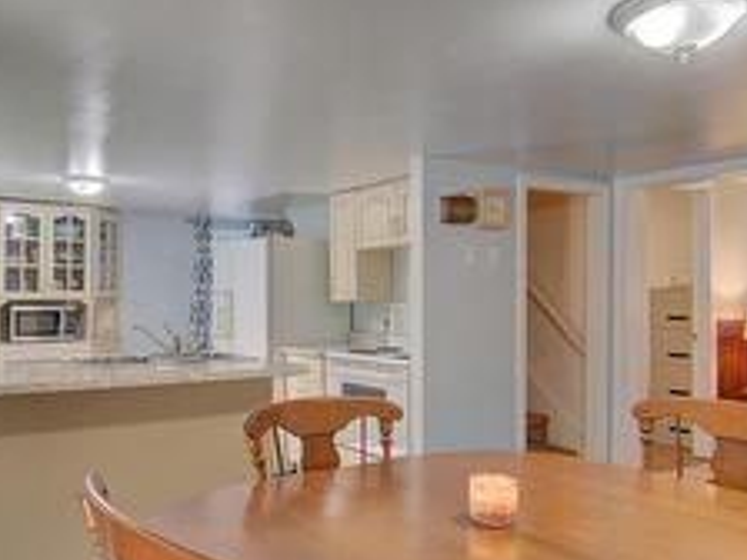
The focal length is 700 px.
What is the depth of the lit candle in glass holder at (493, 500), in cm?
145.9
